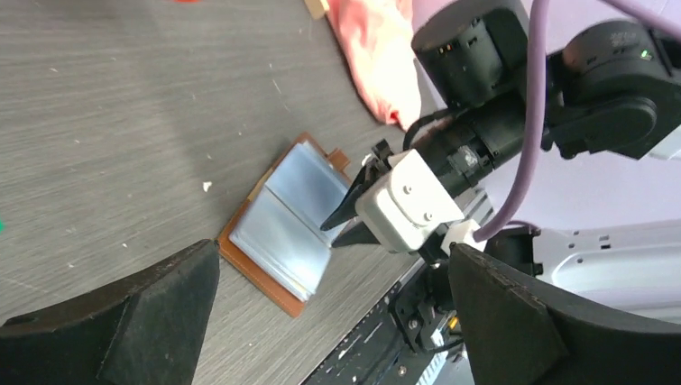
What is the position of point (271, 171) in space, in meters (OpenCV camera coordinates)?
(-0.066, -0.020, 0.376)

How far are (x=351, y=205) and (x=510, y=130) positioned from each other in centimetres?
13.2

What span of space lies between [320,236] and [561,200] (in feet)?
1.690

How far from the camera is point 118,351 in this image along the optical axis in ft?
0.265

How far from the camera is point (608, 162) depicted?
63.2 cm

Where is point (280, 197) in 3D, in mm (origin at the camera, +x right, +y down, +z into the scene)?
(-56, 4, 367)

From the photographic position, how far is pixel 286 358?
335mm

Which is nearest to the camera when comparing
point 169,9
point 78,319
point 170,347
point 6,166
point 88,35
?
point 78,319

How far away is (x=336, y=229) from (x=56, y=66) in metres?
0.266

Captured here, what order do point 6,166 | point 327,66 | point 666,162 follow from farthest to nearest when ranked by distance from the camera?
1. point 666,162
2. point 327,66
3. point 6,166

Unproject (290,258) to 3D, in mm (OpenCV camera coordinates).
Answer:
(-45, 60, 353)

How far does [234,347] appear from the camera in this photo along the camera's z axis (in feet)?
0.993

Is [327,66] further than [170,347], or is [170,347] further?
[327,66]

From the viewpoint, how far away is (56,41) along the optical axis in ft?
0.907

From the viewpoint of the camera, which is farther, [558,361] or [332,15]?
[332,15]

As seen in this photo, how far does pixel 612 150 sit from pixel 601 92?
4.1 centimetres

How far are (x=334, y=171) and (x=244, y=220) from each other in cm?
12.2

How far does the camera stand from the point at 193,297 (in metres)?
0.122

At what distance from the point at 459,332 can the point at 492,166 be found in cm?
32.6

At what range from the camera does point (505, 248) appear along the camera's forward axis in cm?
43.7

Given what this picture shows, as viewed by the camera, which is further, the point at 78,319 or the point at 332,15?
the point at 332,15

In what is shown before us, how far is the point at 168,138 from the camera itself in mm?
317

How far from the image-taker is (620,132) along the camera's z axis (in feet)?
0.782
